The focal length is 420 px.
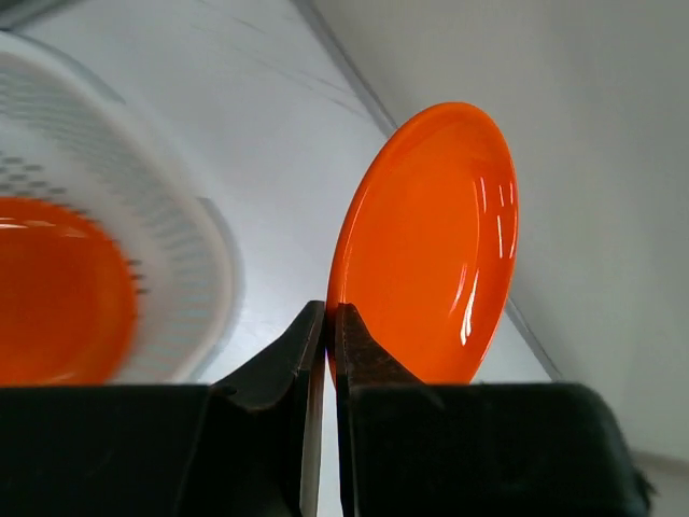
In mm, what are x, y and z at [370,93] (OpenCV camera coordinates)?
(29, -214, 524)

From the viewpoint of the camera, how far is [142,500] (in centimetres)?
2.9

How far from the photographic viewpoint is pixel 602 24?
342mm

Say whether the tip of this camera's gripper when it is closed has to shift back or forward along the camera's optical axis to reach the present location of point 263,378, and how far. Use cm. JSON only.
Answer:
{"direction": "back", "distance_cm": 6.9}

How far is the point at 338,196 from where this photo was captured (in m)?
0.482

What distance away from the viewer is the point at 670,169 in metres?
0.395

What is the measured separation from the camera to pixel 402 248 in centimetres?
17.1

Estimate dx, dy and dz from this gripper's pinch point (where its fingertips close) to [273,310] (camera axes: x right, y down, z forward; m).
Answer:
(-0.068, 0.030, 0.271)

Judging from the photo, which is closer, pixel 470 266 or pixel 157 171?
pixel 470 266

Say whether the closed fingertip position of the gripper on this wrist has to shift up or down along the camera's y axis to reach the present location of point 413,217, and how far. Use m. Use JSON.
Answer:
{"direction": "up", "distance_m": 0.036}

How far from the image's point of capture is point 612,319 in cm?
58.0

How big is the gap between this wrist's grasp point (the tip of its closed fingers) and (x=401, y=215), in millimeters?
48

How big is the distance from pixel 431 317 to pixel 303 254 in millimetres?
264

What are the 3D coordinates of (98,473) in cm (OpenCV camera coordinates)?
(-1.8, 1.5, 3.0)

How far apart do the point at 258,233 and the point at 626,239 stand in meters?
0.409

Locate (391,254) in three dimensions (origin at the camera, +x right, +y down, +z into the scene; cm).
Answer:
(1.7, -0.4, 16.6)

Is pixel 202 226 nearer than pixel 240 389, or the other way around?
pixel 240 389

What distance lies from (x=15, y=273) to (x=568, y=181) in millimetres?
513

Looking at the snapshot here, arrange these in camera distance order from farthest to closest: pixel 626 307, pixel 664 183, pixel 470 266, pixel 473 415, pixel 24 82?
pixel 626 307 > pixel 664 183 > pixel 24 82 > pixel 470 266 > pixel 473 415

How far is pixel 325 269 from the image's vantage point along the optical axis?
1.519 ft

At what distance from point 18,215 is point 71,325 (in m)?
0.083

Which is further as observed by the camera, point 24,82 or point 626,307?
point 626,307

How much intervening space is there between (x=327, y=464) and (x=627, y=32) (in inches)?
19.02

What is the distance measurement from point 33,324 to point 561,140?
49.2 cm

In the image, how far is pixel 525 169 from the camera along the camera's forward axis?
1.578 ft

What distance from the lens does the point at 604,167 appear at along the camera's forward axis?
428 millimetres

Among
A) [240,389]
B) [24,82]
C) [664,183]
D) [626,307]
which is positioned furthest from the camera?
[626,307]
